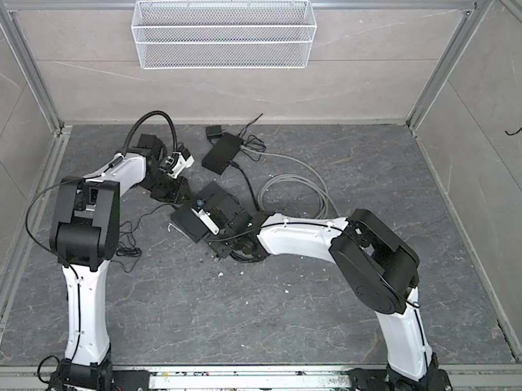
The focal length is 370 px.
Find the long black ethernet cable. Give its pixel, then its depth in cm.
(231, 162), 111.6 cm
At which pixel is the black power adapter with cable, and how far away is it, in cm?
(213, 132), 121.8 cm
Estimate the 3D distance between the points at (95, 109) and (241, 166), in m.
0.519
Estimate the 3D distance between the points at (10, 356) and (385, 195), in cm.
100.7
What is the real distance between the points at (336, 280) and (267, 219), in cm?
32.3
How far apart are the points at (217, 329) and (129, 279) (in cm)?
24.1
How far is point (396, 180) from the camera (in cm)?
109.8
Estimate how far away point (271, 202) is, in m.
1.042
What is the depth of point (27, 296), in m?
0.877
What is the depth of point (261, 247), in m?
0.702
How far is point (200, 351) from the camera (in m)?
0.800
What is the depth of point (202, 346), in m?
0.804
